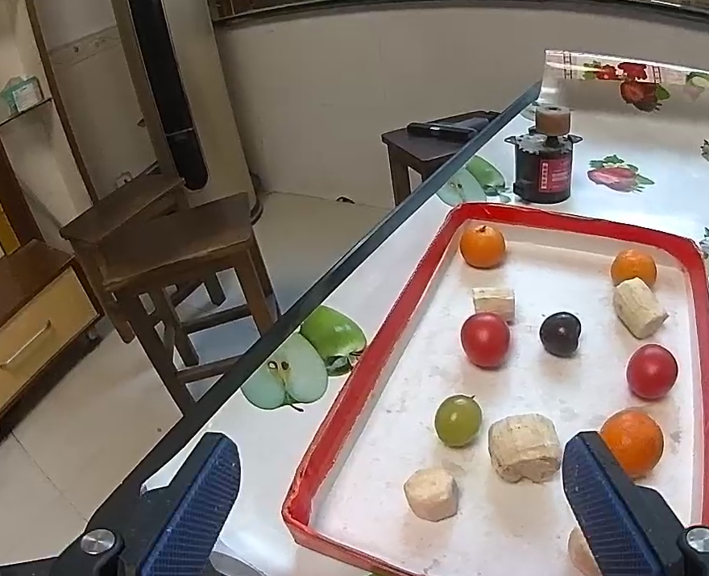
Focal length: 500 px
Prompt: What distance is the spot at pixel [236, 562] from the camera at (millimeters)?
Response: 203 mm

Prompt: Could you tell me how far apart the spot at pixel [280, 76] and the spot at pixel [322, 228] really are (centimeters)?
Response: 65.6 cm

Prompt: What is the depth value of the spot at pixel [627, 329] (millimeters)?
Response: 301 mm

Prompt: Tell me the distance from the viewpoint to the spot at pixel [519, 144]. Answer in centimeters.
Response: 44.2 cm

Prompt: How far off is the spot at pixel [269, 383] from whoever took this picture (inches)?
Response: 11.8 in

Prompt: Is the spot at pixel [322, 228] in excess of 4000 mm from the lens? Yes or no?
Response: No

